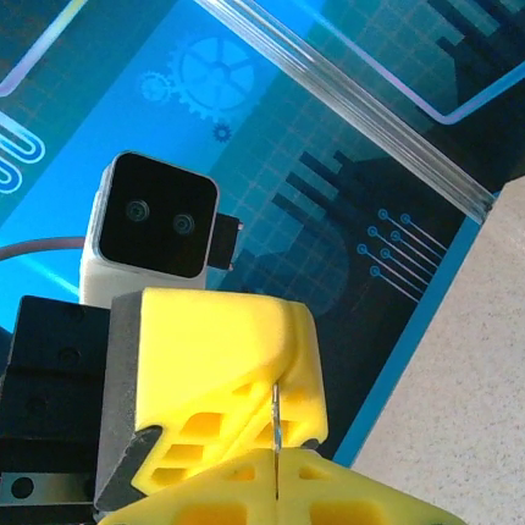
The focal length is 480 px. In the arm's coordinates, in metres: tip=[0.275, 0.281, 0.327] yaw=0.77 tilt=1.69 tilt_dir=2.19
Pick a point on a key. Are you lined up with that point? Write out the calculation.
Key: at (276, 418)
Going straight down, the gripper lands: right of the picture
Offset right in the picture: about 0.006 m, after correcting for the viewing angle (in raw pixels, the point is left of the landing spot)
Offset up in the picture: about 0.009 m
Picture right, in the arm's axes = (cos(yaw), sin(yaw)) = (cos(0.77), sin(0.77)) = (0.718, 0.696)
Picture up, in the arm's axes = (-sin(yaw), cos(yaw)) = (-0.696, 0.718)
Move = offset right * picture right + offset up * picture up = 0.006 * (0.718, 0.696) + 0.009 * (-0.696, 0.718) = (-0.002, 0.011) m
New position = tip + move = (0.275, 0.281) + (-0.002, 0.011) = (0.273, 0.292) m
Distance to move = sqrt((-0.002)^2 + 0.011^2) = 0.011 m
Lined up (within 0.02 m)? 0.011 < 0.02, so yes
